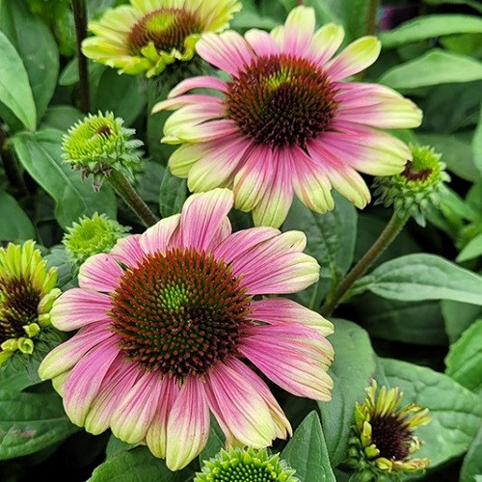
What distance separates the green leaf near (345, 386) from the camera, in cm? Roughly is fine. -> 37
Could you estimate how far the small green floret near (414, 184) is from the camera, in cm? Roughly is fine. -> 37
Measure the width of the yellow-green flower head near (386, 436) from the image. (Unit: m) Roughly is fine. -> 0.03
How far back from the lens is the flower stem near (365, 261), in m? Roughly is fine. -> 0.40
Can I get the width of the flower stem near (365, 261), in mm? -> 4
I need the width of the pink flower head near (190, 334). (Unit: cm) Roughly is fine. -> 9
